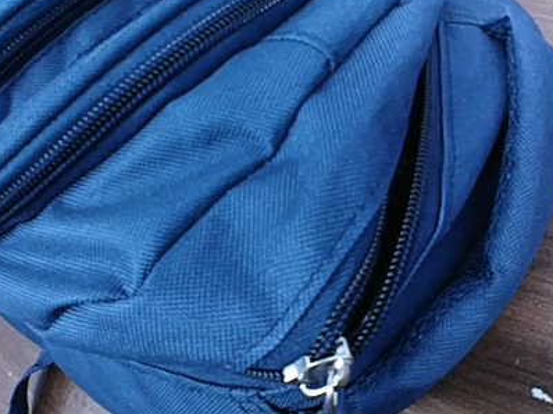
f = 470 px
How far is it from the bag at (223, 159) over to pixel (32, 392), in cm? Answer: around 22.3 centimeters
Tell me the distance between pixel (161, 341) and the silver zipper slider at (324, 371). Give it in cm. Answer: around 3.3 centimeters
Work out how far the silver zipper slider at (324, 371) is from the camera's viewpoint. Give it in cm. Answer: around 9.1 centimeters
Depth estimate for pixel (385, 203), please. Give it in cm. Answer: around 9.9 centimeters
